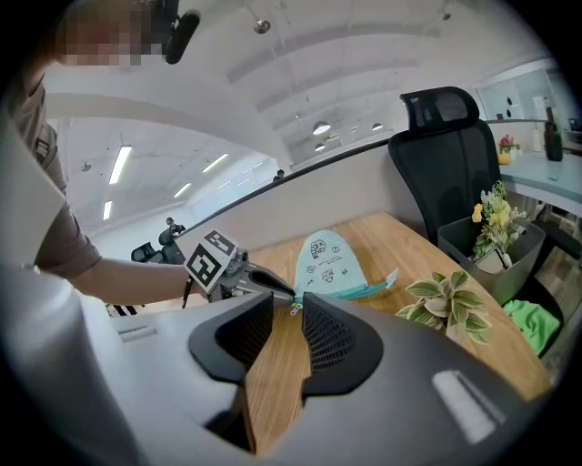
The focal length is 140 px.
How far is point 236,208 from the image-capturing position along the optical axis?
2.111 feet

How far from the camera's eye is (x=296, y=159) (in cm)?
669.4

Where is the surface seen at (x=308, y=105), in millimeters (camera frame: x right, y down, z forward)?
(650, -4218, 3834)

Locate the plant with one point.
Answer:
[450, 305]

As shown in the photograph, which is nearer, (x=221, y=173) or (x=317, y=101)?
(x=317, y=101)

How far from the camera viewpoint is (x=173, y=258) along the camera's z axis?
1237mm

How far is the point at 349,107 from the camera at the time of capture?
4.420 metres

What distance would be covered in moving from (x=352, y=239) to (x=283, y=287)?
255 mm

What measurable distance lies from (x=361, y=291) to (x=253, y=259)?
463mm

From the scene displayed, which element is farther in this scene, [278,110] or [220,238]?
[278,110]

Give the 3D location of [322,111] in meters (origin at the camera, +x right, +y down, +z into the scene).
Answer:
(1.290, -4.587, 4.462)

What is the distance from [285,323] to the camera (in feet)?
0.755

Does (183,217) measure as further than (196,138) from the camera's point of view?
Yes

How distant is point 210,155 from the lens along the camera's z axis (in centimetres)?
471.2

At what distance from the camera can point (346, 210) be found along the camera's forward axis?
1.773 feet

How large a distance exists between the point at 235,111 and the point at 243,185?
336.5cm

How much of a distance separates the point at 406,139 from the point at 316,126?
148.95 inches

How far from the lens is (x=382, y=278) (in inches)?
8.57
